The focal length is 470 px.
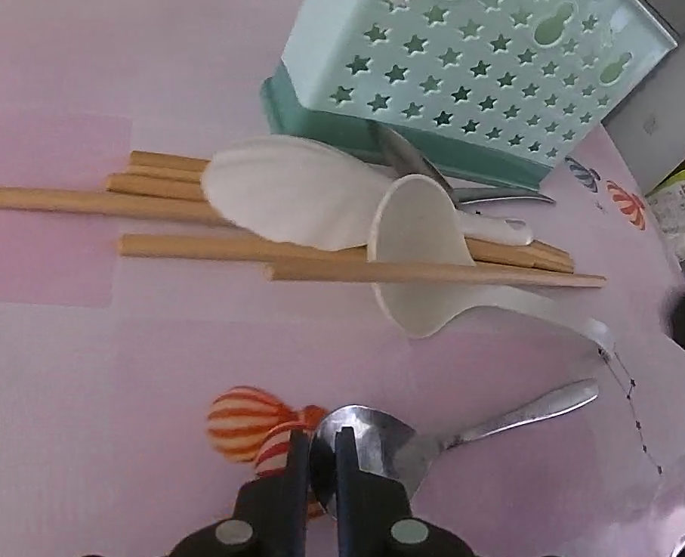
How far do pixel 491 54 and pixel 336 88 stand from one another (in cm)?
7.0

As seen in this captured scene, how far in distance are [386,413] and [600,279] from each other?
0.19 meters

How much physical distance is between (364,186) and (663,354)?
249mm

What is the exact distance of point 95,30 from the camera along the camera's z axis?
0.20 meters

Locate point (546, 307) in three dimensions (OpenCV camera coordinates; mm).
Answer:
(89, 11, 188)

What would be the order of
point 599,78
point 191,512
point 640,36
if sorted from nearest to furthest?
1. point 191,512
2. point 640,36
3. point 599,78

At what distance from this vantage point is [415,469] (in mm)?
132

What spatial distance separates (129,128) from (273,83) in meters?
0.07

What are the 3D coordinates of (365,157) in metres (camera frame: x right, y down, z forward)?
(0.011, -0.057, 0.215)

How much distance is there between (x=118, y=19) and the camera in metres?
0.21

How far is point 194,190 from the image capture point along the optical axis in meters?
0.16

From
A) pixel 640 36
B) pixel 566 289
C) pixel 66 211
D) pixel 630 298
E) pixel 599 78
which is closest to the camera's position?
pixel 66 211

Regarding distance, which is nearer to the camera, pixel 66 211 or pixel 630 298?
pixel 66 211

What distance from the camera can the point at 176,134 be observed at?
17.6 cm

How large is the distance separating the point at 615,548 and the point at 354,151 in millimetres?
219

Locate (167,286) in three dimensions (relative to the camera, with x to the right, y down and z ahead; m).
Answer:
(-0.054, 0.002, 0.137)

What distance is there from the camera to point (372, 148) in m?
0.21

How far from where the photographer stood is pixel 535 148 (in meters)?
0.25

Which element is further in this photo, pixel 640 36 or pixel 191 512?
pixel 640 36

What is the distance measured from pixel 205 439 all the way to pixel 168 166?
0.10 m

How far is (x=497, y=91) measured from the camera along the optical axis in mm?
201

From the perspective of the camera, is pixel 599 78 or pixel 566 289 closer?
pixel 599 78

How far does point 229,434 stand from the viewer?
119 millimetres
